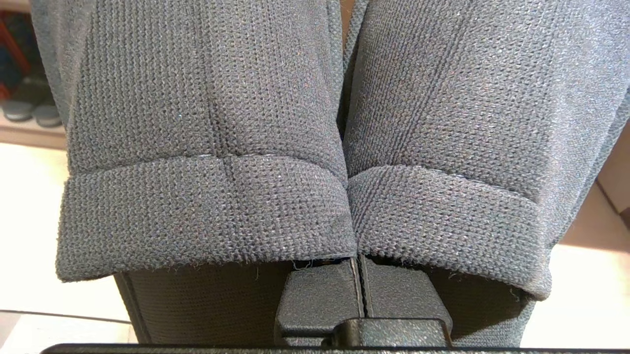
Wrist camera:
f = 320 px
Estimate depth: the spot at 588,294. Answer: 77.1 cm.
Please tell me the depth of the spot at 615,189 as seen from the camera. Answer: 95.1 cm.
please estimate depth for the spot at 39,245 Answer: 74.4 cm.
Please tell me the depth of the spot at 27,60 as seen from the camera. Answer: 97.8 cm.
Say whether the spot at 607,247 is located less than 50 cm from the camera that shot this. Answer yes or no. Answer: No.
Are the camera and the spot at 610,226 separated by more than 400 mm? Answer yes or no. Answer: Yes.
